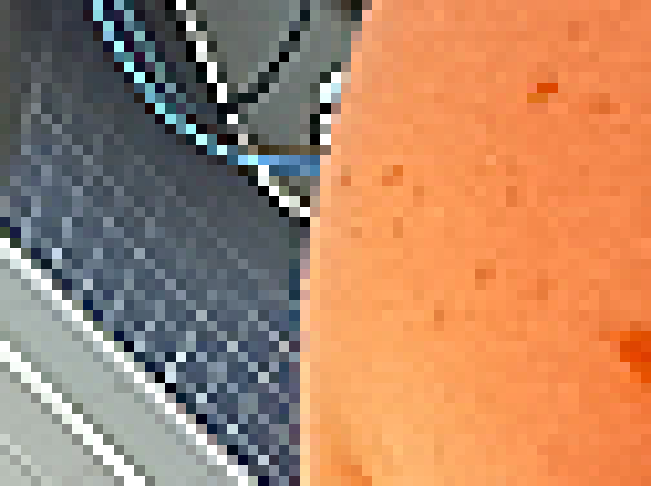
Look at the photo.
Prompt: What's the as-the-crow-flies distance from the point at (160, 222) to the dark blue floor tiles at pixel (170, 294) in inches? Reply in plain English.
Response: Somewhere around 3.4 in.

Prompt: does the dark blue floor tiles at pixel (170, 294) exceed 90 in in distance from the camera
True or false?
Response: False

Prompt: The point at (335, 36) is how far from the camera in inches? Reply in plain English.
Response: It's roughly 17.9 in from the lens.

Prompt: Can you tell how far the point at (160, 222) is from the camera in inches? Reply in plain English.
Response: 39.8 in, roughly.

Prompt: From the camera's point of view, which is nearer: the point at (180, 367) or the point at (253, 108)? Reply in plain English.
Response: The closer one is the point at (253, 108).

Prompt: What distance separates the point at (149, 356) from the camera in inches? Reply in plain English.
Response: It's about 43.0 in away.

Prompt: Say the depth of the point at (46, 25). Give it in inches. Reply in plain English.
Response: Depth: 39.7 in.

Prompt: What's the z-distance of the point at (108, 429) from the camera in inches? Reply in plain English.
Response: Looks like 41.7 in.

